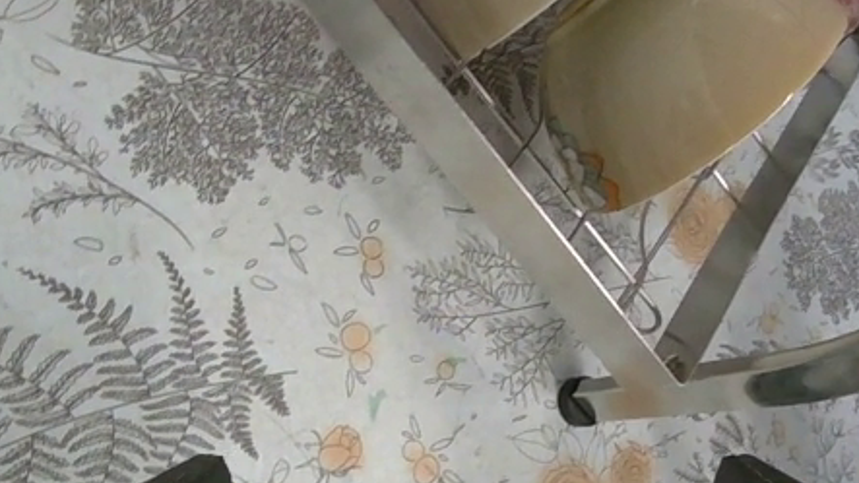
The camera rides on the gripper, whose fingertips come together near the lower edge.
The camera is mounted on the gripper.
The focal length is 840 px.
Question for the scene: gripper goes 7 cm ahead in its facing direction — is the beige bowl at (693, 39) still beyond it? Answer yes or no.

Yes

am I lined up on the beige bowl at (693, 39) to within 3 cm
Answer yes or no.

No

